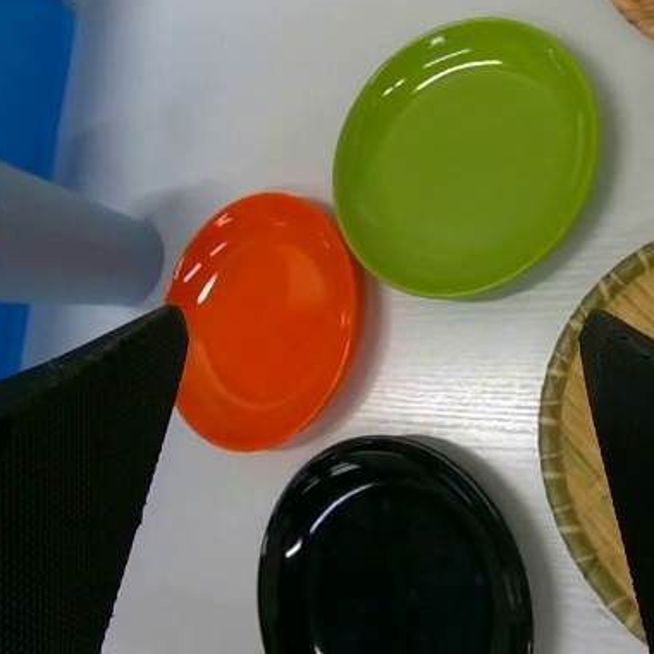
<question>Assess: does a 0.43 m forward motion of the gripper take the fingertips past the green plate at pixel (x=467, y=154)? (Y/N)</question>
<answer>Y</answer>
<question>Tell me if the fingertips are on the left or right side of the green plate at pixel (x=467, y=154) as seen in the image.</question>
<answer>left</answer>
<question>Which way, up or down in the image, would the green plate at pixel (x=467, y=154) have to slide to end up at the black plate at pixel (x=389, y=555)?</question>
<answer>down</answer>
